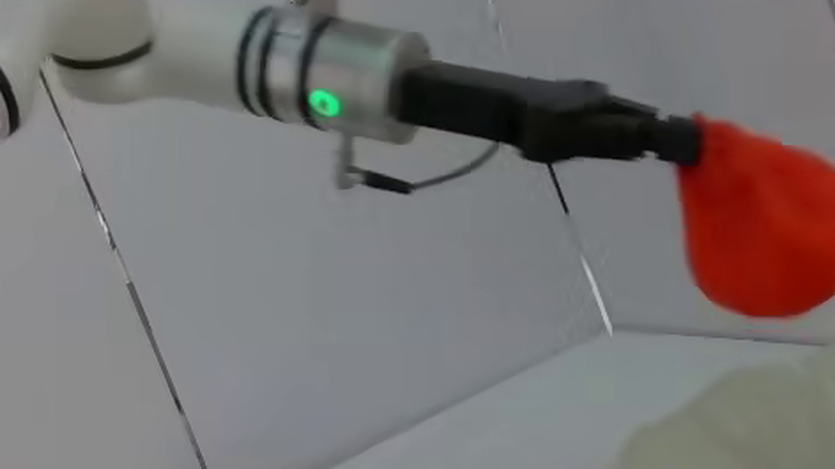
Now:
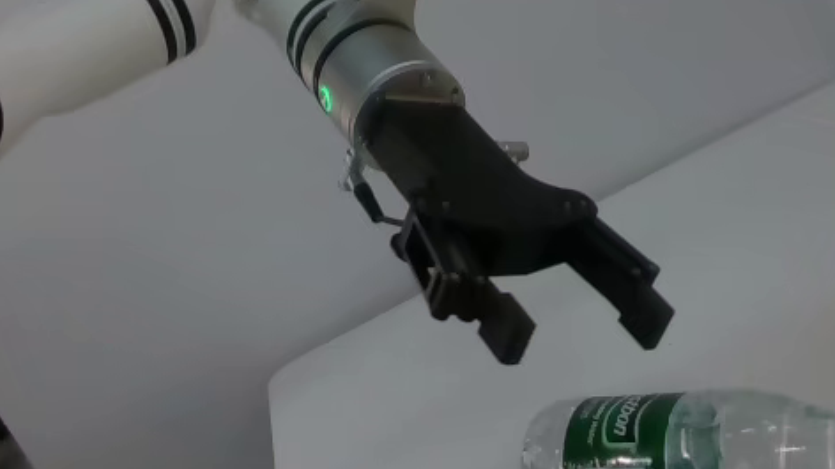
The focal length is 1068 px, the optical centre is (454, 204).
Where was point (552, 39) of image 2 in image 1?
[325, 286]
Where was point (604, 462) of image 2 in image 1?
out of view
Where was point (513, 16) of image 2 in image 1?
[288, 261]
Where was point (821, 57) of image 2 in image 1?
[573, 317]
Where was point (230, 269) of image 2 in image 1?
out of view
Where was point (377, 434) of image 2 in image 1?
out of view
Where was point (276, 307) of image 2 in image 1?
out of view
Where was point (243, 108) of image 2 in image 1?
out of view
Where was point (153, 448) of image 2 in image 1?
out of view
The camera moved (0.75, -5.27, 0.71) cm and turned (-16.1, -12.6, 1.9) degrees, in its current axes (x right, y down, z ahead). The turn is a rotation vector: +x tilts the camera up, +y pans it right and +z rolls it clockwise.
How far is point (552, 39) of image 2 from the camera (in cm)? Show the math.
Match in image 1: (325, 286)
Lens distortion: small
Without the rotation = (325, 286) rotated by (16.1, 12.6, -1.9) degrees = (560, -18)
Parallax in y = -18 - 39 = -57 px
Pixels from centre = -18 - 204 = -222 px
Depth = (focal length * move down - pixels from centre * move ahead) / parallax = (1068 * (-5.27) - (-222) * 0.71) / (-57) = (-5628.36 - (-157.62)) / (-57) = -5470.74 / (-57) = 96.0 cm
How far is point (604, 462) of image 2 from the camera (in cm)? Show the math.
Match in image 1: out of view, so can't triangulate
Estimated depth: about 47.7 cm
